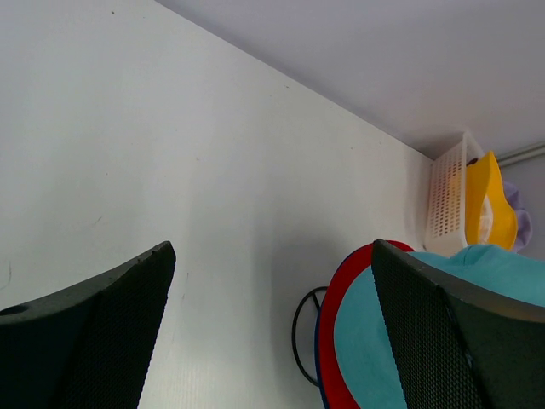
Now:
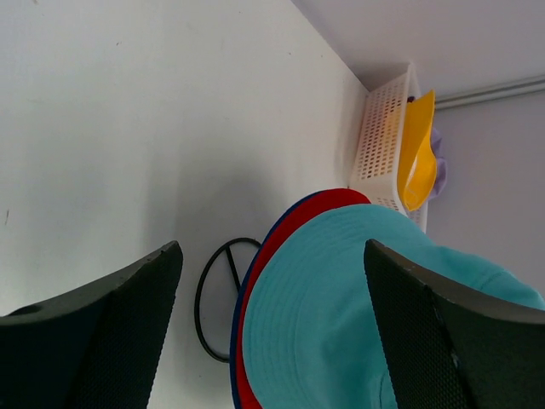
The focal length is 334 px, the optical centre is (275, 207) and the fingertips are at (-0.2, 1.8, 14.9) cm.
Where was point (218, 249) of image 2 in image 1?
[306, 295]
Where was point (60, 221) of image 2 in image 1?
[210, 278]
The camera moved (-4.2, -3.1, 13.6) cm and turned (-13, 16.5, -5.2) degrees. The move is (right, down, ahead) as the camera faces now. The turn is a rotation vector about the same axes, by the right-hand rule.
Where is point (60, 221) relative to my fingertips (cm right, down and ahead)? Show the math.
Same point in image 1: (210, 278)
Lens distortion: small
Corrected for the turn = (210, 278) rotated by (13, -16.5, 5.2) degrees = (100, 193)
Parallax in x = 100 − 60 = 40 px
Pixels from centre = 100 − 275 = -175 px
Depth = (focal length × move right − pixels from centre × move ahead) / parallax = (334 × (-4.2) − (-175) × 13.6) / 40 = (-1402.8 − (-2380)) / 40 = 977.2 / 40 = 24.4 cm
Right of the camera ≈ -15.9 cm
Down from the camera ≈ 1.1 cm
Offset = (right, down, depth) − fingertips = (-15.9, 1.1, 24.4) − (-0.2, 1.8, 14.9) = (-15.7, -0.7, 9.5) cm
Is that point where the fingertips would close? no
